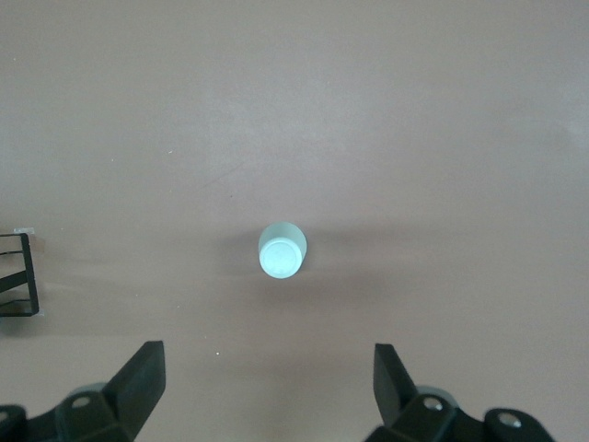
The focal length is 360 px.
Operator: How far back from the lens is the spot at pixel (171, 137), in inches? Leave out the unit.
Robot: 21
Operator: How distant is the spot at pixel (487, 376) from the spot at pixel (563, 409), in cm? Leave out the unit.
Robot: 14
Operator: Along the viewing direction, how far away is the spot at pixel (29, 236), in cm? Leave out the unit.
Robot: 55
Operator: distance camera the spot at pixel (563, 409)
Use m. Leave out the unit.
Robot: 0.59
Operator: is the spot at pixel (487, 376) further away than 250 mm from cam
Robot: Yes.
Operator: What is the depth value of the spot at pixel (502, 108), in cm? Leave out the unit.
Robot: 53
